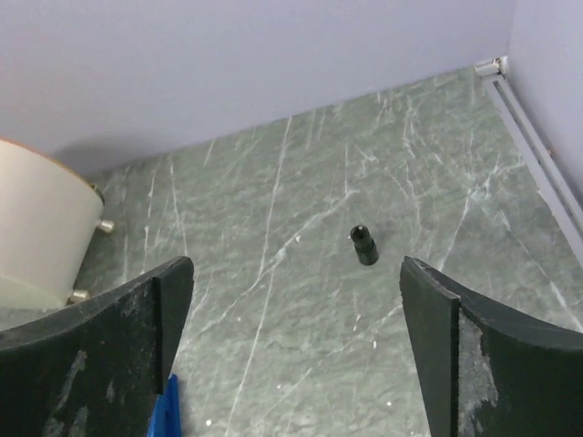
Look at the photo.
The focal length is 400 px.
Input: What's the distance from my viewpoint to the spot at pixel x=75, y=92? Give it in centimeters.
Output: 63.6 centimeters
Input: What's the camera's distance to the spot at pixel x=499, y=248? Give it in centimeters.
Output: 49.4 centimeters
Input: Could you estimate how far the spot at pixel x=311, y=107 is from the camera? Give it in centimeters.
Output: 71.5 centimeters
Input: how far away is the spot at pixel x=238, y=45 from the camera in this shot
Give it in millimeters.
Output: 596 millimeters
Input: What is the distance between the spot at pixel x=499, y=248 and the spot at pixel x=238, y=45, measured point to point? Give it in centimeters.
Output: 47.0 centimeters
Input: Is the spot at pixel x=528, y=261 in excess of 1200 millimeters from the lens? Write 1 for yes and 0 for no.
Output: 0
